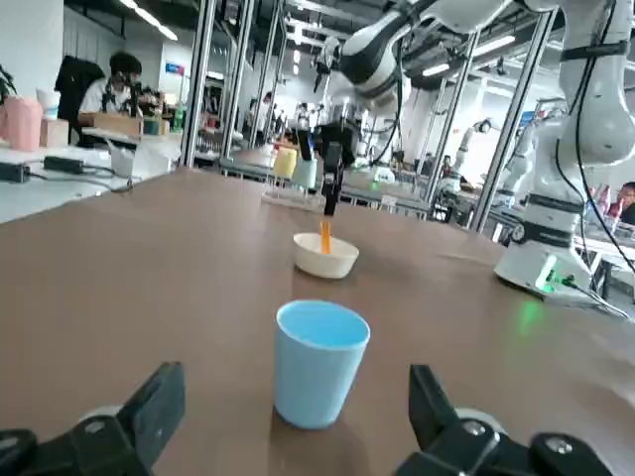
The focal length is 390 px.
<question>Looking at the cup @ <319, 362>, how wide is it? In mm, please. Return JSON.</question>
<answer>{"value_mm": 68}</answer>
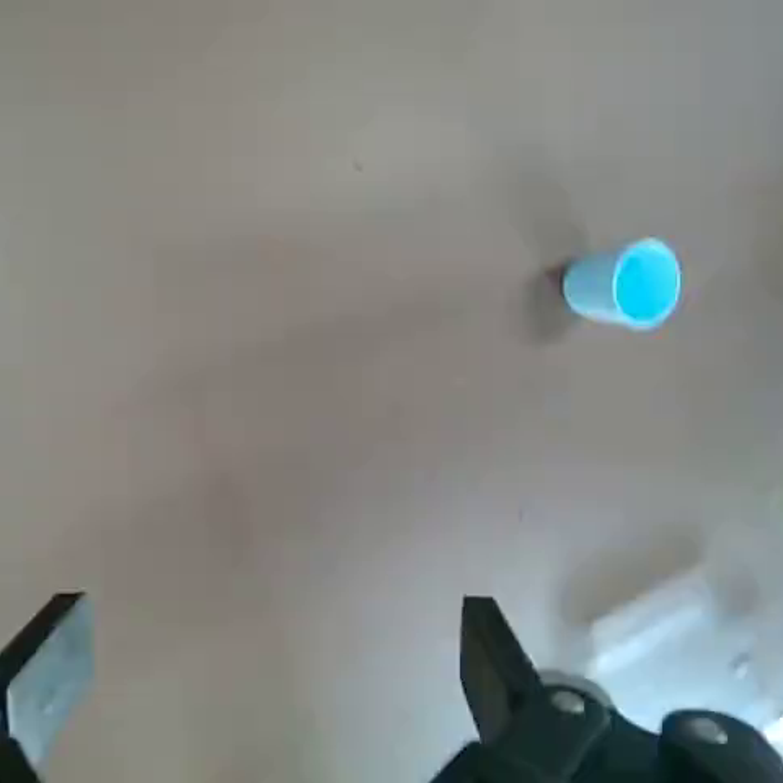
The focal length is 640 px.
<question>Looking at the blue cup @ <627, 283>, how wide is it? In mm, please. Return JSON.</question>
<answer>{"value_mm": 73}</answer>
